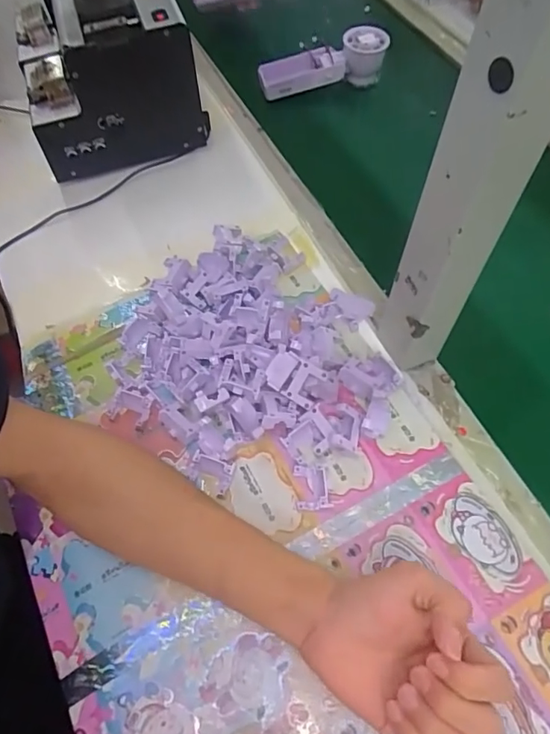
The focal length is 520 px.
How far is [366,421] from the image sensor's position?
421 mm

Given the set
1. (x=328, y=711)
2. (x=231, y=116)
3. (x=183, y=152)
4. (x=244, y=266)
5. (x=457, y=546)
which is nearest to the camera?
(x=328, y=711)

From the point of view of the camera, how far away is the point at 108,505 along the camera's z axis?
0.364m

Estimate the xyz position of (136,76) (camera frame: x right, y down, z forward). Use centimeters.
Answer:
(-14.7, -30.6, 53.6)

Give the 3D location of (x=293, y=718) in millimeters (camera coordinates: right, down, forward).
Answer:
(12, 232, 349)

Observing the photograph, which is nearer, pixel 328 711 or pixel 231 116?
pixel 328 711

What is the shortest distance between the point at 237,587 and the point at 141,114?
49.3 cm

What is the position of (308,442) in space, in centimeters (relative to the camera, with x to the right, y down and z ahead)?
(2.7, 6.2, 43.3)

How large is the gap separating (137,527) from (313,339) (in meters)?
0.215

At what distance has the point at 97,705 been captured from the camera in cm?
35.8

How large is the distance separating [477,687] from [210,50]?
0.825 m

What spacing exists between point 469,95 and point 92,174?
468 mm

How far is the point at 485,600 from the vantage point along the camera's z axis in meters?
0.379

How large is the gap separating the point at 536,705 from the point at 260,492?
0.745ft

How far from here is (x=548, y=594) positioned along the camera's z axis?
381 millimetres

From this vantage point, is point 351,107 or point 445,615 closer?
point 445,615

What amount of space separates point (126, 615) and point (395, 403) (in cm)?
26.9

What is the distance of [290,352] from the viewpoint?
442 millimetres

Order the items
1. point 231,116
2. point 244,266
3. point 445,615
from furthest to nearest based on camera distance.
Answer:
point 231,116 > point 244,266 > point 445,615

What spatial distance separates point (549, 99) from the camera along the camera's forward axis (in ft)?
0.830

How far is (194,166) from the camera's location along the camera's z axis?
615mm

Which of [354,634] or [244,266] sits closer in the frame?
[354,634]

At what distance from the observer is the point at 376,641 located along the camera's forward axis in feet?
1.044
